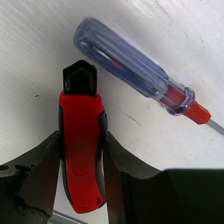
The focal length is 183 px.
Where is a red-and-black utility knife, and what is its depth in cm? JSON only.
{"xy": [79, 140], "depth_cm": 12.1}
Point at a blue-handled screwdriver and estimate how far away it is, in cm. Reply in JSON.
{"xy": [127, 65], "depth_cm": 10.1}
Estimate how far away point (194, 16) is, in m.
0.10
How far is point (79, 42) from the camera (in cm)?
9.9
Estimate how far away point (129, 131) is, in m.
0.15
